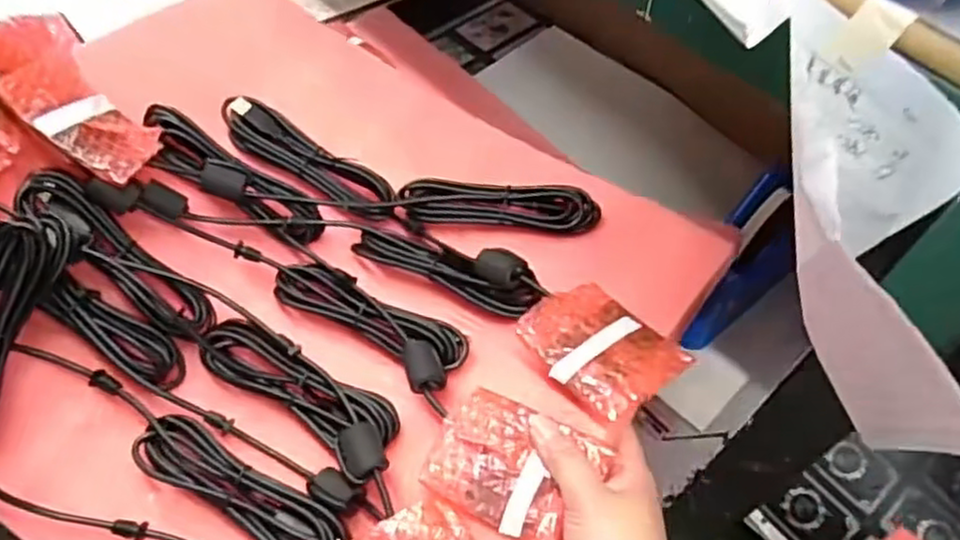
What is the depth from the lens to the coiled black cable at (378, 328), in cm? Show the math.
Edge pixels: (278, 270), (444, 388)
Real span across the view ≈ 14.2 cm
Span in pixels = sqrt((444 - 278)^2 + (388 - 270)^2) = 204 px
Focal length ≈ 710 px
Distance from the camera = focal length * real span / span in pixels = 710 * 14.2 / 204 = 49.4 cm
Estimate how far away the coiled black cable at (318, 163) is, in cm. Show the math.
Edge pixels: (222, 108), (393, 211)
Real span across the view ≈ 15.7 cm
Span in pixels = sqrt((393 - 222)^2 + (211 - 108)^2) = 200 px
Distance from the camera = focal length * real span / span in pixels = 710 * 15.7 / 200 = 55.7 cm
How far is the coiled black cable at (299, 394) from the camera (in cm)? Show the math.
Edge pixels: (208, 329), (387, 463)
Real span across the view ≈ 14.7 cm
Span in pixels = sqrt((387 - 208)^2 + (463 - 329)^2) = 224 px
Distance from the camera = focal length * real span / span in pixels = 710 * 14.7 / 224 = 46.6 cm
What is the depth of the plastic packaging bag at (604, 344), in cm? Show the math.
Edge pixels: (541, 299), (649, 400)
Real span across the view ≈ 9.2 cm
Span in pixels = sqrt((649 - 541)^2 + (400 - 299)^2) = 148 px
Distance from the camera = focal length * real span / span in pixels = 710 * 9.2 / 148 = 44.1 cm
